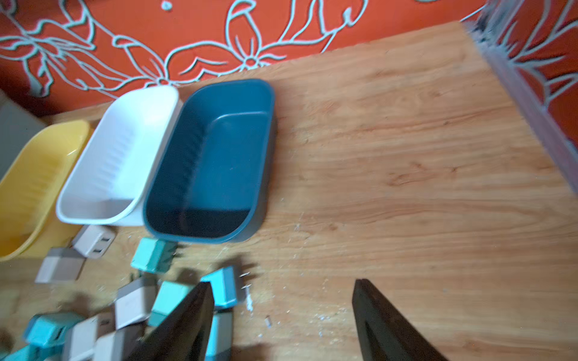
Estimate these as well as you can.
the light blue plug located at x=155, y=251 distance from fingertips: 0.264 m
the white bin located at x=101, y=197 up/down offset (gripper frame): 0.111 m down
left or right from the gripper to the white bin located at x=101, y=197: left
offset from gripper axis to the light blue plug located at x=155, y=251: 0.180 m to the left; 0.127 m down
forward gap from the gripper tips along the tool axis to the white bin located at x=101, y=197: 0.250 m
